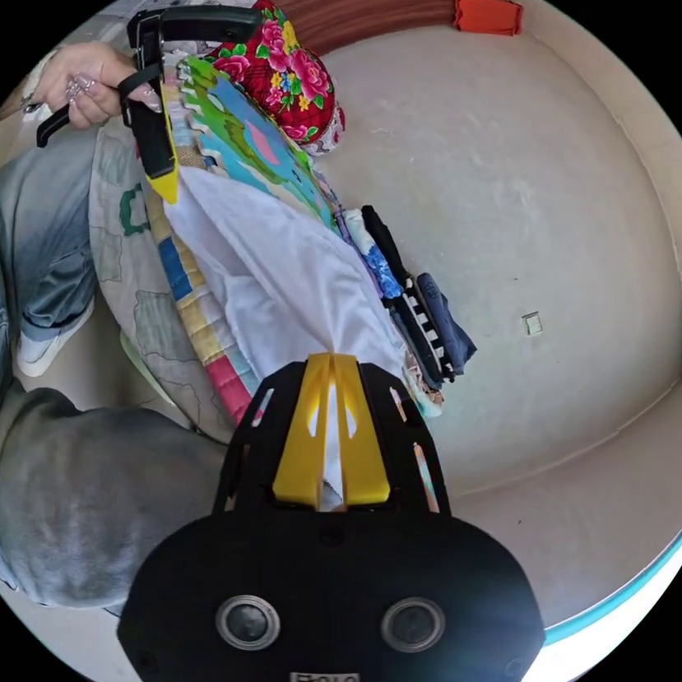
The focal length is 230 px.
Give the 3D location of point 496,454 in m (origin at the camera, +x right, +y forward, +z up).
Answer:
(1.405, 1.638, -0.980)

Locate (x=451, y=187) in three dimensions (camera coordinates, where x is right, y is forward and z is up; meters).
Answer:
(0.743, 1.278, 1.035)

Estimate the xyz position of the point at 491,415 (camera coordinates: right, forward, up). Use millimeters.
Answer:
(1225, 1583, -574)

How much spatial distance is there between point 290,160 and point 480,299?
4.567 ft

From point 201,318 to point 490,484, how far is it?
2.610m

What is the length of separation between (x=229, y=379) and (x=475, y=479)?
94.87 inches

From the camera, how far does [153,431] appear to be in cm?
27.7

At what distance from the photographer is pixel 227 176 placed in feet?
1.009

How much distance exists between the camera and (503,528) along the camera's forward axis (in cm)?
128.3

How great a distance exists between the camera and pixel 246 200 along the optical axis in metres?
0.316

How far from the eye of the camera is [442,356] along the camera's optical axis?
1.063m

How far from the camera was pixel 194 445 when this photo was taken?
29.5 centimetres

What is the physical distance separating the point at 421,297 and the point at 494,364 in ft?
2.987

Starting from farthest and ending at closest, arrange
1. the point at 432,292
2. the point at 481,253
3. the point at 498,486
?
the point at 498,486, the point at 481,253, the point at 432,292

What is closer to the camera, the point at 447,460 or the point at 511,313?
the point at 511,313

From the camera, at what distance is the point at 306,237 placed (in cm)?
44.8

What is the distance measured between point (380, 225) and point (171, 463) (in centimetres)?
125.7

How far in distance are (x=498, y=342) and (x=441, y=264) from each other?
2.253ft

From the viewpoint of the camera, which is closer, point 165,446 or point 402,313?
point 165,446

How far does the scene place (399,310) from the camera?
44.42 inches

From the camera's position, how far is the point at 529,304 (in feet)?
4.308

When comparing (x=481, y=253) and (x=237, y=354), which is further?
(x=481, y=253)

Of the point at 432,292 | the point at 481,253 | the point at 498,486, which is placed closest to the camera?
the point at 432,292
